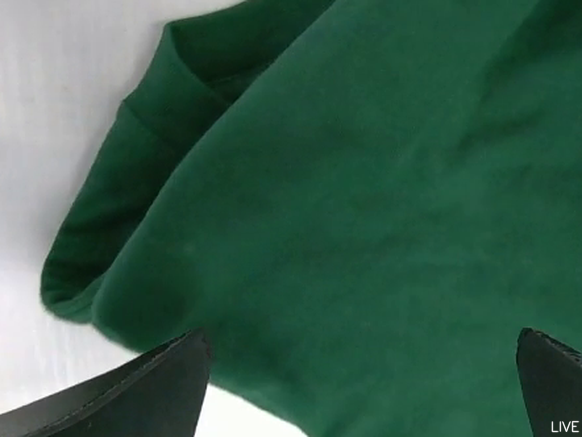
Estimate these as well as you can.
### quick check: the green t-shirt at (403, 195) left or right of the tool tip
right

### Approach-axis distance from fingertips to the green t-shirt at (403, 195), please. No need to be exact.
around 0.07 m

